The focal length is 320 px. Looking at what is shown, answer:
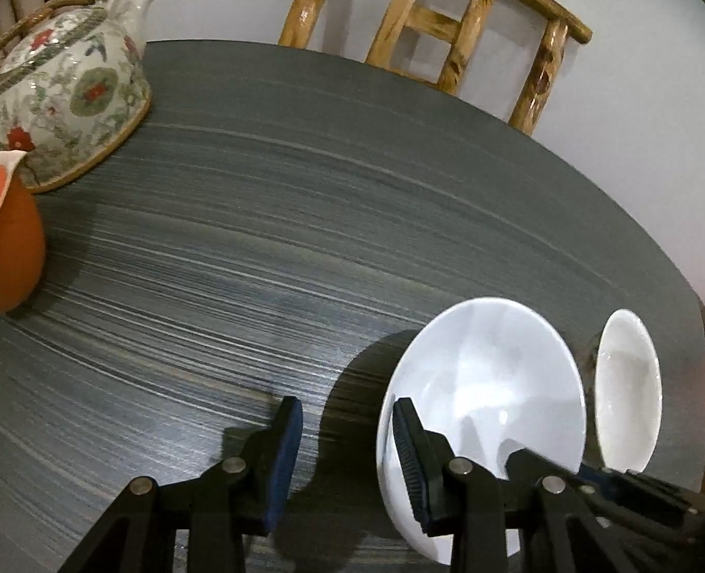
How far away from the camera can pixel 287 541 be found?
0.11 meters

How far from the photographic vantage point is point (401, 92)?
0.795ft

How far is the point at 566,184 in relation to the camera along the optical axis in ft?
0.86

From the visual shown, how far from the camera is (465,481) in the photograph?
0.06m

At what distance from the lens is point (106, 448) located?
10.2cm

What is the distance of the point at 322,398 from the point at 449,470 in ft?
0.27

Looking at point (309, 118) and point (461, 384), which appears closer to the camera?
point (461, 384)

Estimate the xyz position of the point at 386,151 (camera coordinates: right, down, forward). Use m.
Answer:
(0.024, -0.094, 0.205)

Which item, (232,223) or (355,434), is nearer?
(355,434)

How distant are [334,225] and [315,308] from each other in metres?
0.05

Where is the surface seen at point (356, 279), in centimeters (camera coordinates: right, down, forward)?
(0.2, -0.4, 16.4)

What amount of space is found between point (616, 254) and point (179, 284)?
1.269 ft

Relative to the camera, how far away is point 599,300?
214 mm

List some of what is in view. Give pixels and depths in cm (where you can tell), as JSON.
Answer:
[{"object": "dark round table", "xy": [300, 212], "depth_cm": 17.1}, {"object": "bluish-white bowl", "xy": [486, 392], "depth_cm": 14.1}, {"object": "floral teapot", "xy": [63, 83]}, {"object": "larger white bowl", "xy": [627, 387]}, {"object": "bamboo chair", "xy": [434, 32]}]

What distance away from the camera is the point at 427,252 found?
181 mm

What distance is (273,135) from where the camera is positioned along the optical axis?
7.43 inches

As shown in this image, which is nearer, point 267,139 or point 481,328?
point 481,328

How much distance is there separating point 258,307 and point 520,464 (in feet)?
0.48
